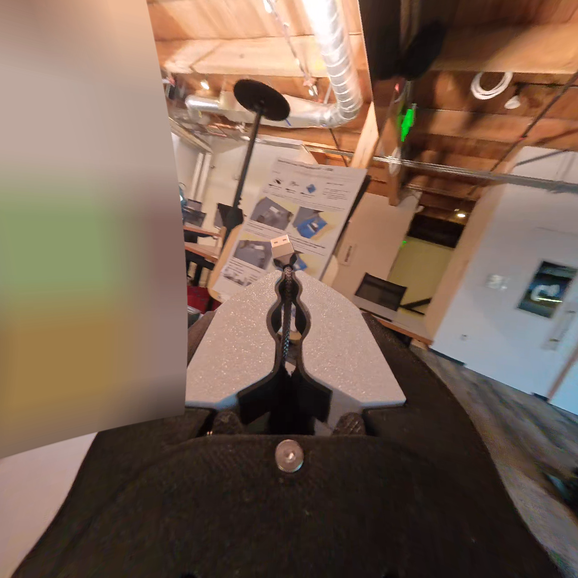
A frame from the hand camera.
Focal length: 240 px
Query: Relative to the camera, is point 535,341 nearer than point 265,363?
Result: no
Query: Which of these two is further from the camera: point 314,59, point 243,123?
Result: Point 243,123 is the farther one.
Query: Depth of point 427,136 from the viewer (feet)?
Result: The depth is 13.5 ft.
Query: How far is point 535,341 from point 408,98 (feet)?
Result: It comes to 12.9 ft.
Query: Distance from camera: which is greater, point 437,43 or point 408,98?
Result: Point 408,98, by depth.
